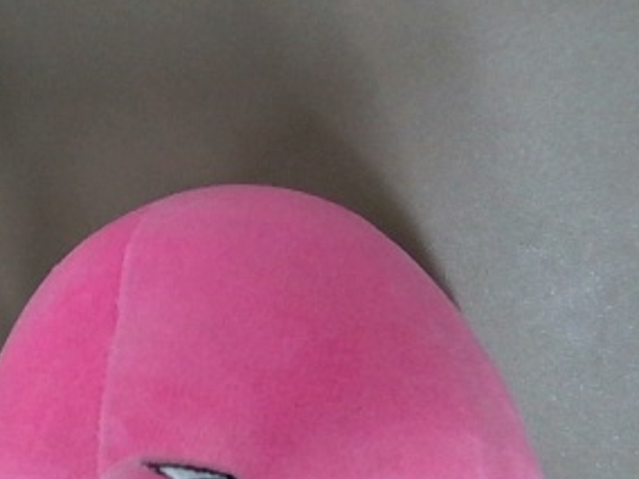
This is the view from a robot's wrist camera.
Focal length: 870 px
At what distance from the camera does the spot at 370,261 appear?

0.209m

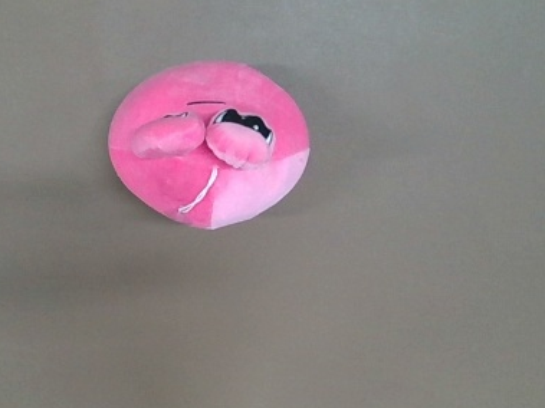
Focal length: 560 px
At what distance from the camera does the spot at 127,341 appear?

0.655m

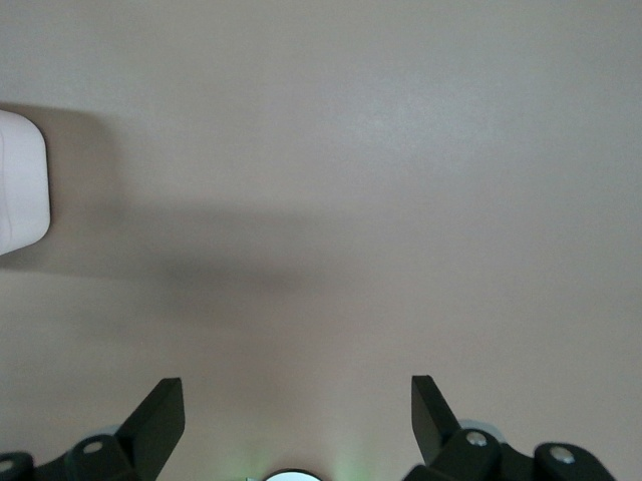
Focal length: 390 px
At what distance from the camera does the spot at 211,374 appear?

0.654m

